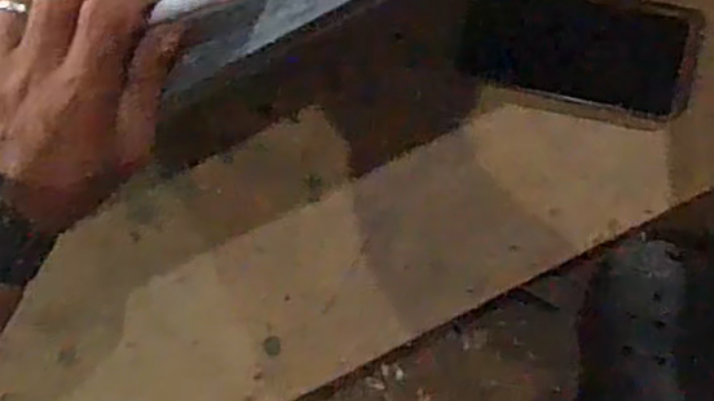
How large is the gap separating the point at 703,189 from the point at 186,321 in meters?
0.395

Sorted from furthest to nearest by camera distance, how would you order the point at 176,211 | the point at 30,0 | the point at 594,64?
the point at 176,211, the point at 594,64, the point at 30,0

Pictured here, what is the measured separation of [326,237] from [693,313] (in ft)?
0.912

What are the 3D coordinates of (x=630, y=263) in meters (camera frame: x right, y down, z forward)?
(0.206, 0.047, 0.611)

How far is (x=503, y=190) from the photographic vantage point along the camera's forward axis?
603 mm

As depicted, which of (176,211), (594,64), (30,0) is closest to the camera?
(30,0)

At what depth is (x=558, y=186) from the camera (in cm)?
59.8

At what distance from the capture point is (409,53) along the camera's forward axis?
0.587 meters

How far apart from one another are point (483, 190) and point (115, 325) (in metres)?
0.296

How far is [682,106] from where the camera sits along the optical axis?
574 mm

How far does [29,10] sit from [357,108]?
0.895 ft

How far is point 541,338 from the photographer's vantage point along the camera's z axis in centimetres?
66.0

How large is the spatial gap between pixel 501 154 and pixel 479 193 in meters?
0.033

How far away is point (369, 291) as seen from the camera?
2.067 feet

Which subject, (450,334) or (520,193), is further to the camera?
(450,334)

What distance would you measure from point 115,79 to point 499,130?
0.983 feet

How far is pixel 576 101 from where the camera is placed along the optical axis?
0.586 m

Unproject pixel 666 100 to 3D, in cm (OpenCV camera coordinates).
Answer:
(22.4, -7.2, 57.6)

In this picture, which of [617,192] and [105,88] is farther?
[617,192]

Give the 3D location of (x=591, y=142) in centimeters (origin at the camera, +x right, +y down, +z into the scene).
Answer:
(17.2, -4.2, 59.0)

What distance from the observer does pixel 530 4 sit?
573 mm

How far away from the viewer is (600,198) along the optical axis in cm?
59.5

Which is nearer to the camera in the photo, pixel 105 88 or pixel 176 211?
pixel 105 88
